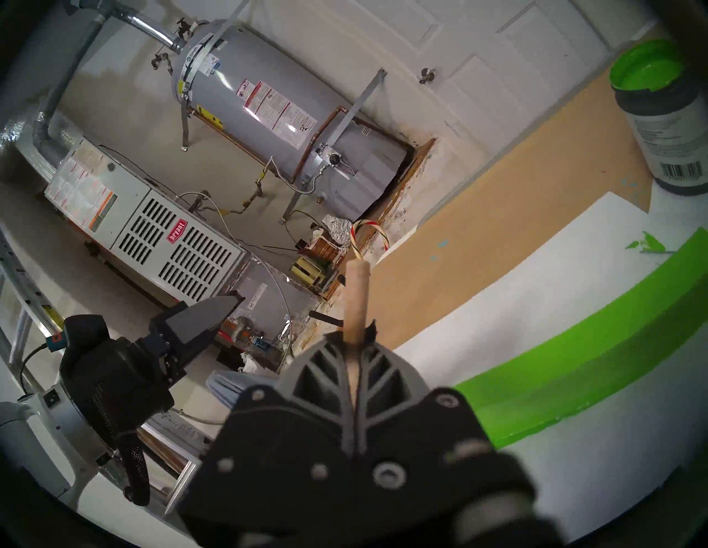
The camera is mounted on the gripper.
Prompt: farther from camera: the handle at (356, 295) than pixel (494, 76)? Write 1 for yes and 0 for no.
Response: 0

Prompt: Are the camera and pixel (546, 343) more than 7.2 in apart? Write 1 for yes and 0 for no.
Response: 0

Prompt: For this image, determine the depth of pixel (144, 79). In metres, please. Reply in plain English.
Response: Pixel (144, 79) has a depth from the camera of 1.650 m.

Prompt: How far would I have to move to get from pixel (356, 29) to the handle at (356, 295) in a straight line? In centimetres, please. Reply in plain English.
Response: Pixel (356, 29) and the handle at (356, 295) are 161.8 cm apart.

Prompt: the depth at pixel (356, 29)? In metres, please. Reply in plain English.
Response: The camera sees pixel (356, 29) at a depth of 1.192 m.

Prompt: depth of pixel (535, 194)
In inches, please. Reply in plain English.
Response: Seen from the camera, pixel (535, 194) lies at a depth of 9.5 in.

